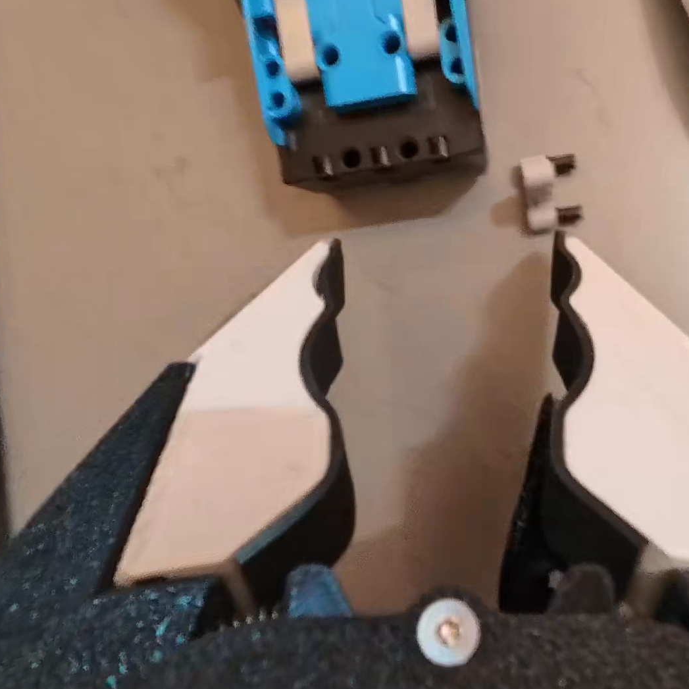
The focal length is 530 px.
The z-distance from the camera to the point at (x=326, y=657) is 5.4 centimetres.
Straight-line distance, the point at (x=523, y=10) to the point at (x=326, y=657): 18.3 centimetres.
In this image, the depth of the point at (x=495, y=561) is roughly 15.9 centimetres.
From where the picture was taken, the point at (x=652, y=405) is about 7.5 centimetres away.
